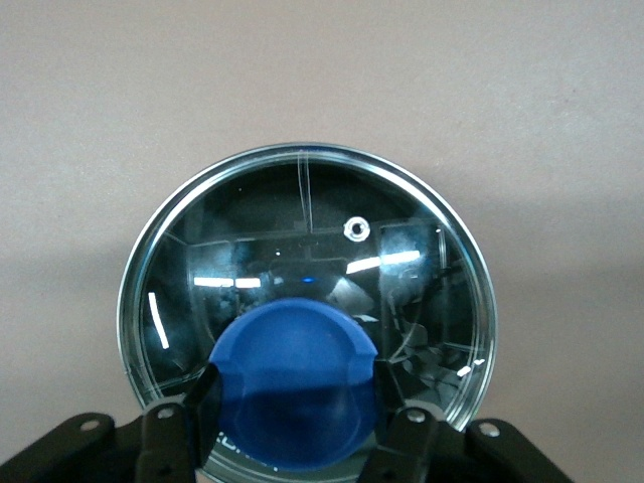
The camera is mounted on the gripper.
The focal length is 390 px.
1. Estimate how far from the lens the surface at (416,234) is. Report lengths in centimetres. Just the number.
16.7
2. Figure out whether the surface at (296,289) or the surface at (626,125) is nearer the camera.
surface at (296,289)
3. how far away is the surface at (408,52) from the camera in this shot
Report lengths in centimetres. Just the number.
24.2
4. Would you say the surface at (161,84) or the surface at (376,242) is farther from the camera?
surface at (161,84)
5. How far away from the viewer does the surface at (133,25) sit? Report lengths in centimetres. Just the number.
24.1
6. What distance is there between the surface at (416,234) and the surface at (408,52)? Report lengths in centimetres. Just the number.
13.9
